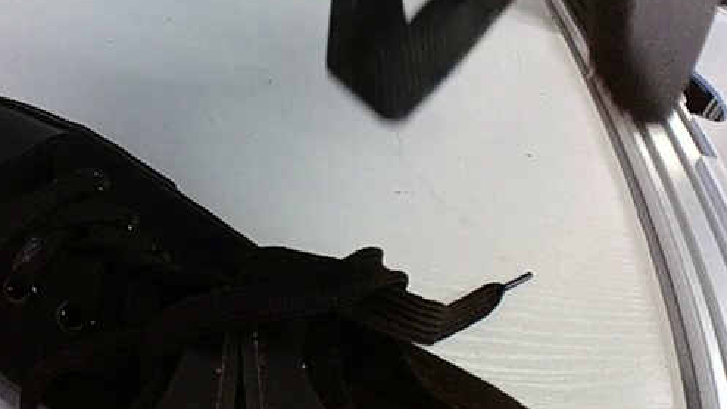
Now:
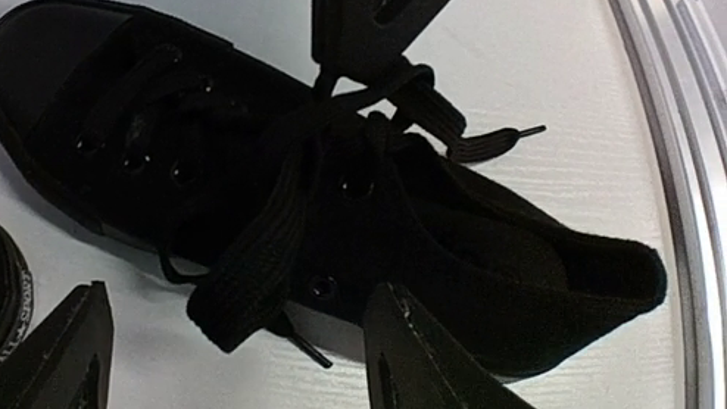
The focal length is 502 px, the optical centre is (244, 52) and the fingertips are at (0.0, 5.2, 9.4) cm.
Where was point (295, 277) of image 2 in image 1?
out of view
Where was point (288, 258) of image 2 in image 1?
out of view
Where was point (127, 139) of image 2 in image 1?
[15, 261]
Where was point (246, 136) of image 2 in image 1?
[155, 287]
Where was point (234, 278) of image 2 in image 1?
out of view
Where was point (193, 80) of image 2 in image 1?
[114, 213]
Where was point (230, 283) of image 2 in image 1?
out of view
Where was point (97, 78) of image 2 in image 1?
[3, 188]
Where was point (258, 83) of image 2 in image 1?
[192, 231]
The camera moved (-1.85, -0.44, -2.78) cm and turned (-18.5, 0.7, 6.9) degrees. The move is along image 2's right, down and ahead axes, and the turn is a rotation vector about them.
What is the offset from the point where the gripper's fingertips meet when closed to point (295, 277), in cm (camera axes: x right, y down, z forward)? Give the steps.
Same point in image 1: out of view, so can't triangulate
Depth ≈ 12.9 cm
Right of the camera ≈ 1.4 cm
Down from the camera ≈ 6.2 cm
From the fingertips = (right, down, depth) − fingertips = (1.4, 6.2, 12.9) − (0.0, 5.2, 9.4) = (1.4, 1.0, 3.5) cm
If I closed now, would that point be between the fingertips? no
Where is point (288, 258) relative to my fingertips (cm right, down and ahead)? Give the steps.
Same point in image 1: out of view, so can't triangulate
Depth ≈ 11.8 cm
Right of the camera ≈ 1.1 cm
Down from the camera ≈ 5.2 cm
From the fingertips = (right, down, depth) − fingertips = (1.1, 5.2, 11.8) − (0.0, 5.2, 9.4) = (1.1, 0.0, 2.4) cm
If I closed now, would that point be between the fingertips? no
